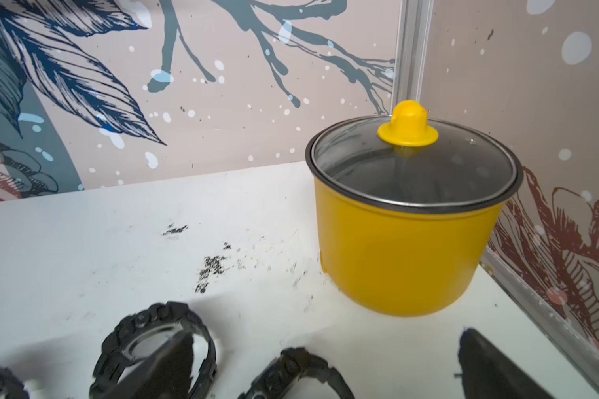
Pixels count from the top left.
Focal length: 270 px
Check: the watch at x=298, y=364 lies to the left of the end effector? Yep.
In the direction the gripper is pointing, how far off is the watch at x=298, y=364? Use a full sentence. The approach-axis offset between the TCP and the watch at x=298, y=364 is 4.0 cm.
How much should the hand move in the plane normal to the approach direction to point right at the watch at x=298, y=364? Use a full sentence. The gripper should go 1.8 cm to the left and 7.5 cm down.
